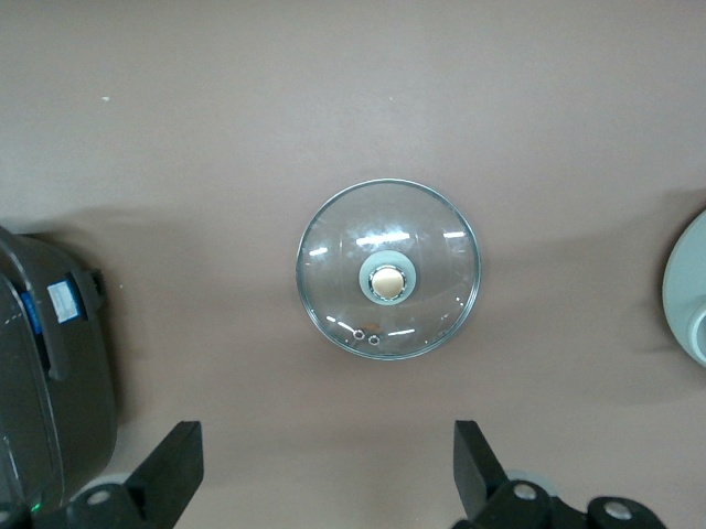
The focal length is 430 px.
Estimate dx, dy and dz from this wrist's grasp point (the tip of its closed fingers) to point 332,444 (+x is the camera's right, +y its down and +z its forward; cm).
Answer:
(-2.3, 18.6, 43.8)

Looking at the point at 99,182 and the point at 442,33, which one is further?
the point at 99,182

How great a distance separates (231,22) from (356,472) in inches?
24.17

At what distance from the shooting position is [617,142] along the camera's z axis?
20.10 inches

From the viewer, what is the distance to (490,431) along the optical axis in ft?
1.92

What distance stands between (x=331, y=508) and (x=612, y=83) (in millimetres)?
673

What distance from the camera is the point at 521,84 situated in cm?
50.4

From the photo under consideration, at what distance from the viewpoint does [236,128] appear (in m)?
0.53

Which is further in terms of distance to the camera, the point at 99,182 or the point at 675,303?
the point at 99,182

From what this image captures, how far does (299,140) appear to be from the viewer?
53.1 centimetres

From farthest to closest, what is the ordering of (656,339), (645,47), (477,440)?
(656,339) → (645,47) → (477,440)

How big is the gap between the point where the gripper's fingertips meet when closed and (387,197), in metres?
0.41

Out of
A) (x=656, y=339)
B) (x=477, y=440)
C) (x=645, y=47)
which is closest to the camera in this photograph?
(x=477, y=440)

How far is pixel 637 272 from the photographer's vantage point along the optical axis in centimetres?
53.7

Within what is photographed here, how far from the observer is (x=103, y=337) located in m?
0.56

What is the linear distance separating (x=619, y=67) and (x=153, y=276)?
0.63 meters

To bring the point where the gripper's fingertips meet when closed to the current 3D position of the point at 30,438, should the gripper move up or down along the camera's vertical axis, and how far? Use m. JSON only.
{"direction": "down", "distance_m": 0.118}

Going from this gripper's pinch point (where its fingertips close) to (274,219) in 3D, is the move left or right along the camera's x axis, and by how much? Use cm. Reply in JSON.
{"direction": "left", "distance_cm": 9.6}

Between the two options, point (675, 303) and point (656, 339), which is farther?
point (656, 339)

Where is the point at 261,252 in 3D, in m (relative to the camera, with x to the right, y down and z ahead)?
(-0.123, -0.021, 0.559)

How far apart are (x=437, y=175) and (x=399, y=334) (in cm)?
21.0

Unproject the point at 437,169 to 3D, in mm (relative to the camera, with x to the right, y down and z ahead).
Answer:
(100, -124, 528)

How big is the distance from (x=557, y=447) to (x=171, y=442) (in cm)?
59.3

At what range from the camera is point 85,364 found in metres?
0.51

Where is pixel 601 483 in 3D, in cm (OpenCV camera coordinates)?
(34.0, 29.7, 58.7)

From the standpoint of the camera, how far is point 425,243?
545mm

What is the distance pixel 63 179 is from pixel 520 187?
1.928ft
